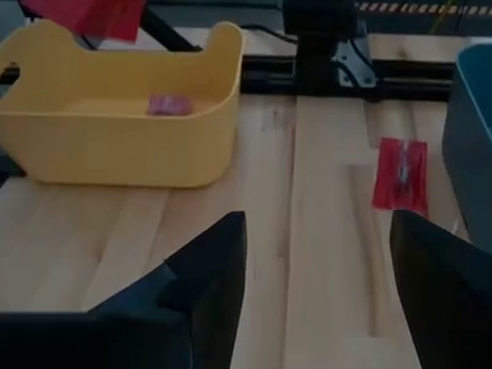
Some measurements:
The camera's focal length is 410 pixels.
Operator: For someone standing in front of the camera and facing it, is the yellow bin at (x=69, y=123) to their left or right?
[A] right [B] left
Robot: A
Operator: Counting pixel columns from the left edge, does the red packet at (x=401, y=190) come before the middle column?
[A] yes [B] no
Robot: B
